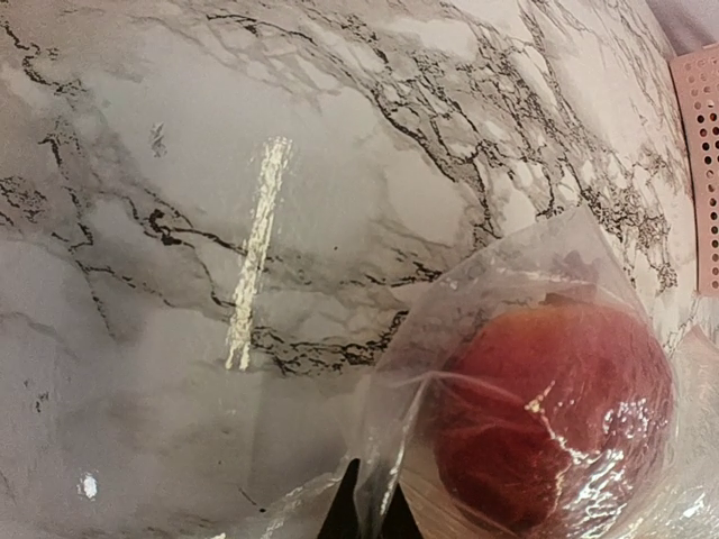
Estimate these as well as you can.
Relative to the camera, the spot at column 111, row 387 sits at a depth of 0.07m.
Seen from the camera, the spot at column 420, row 282 lies at a depth of 0.11m.
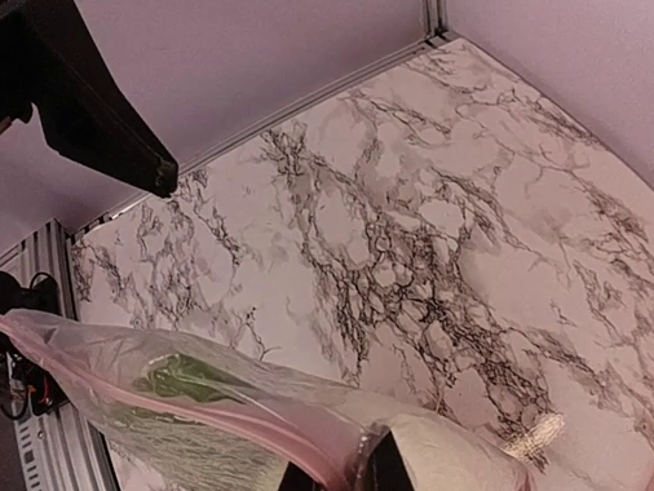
Relative to the camera, the spot at column 53, row 459 sits at a depth of 0.43m.
Seen from the camera, the spot at column 456, row 397 lies at a depth of 0.39m.
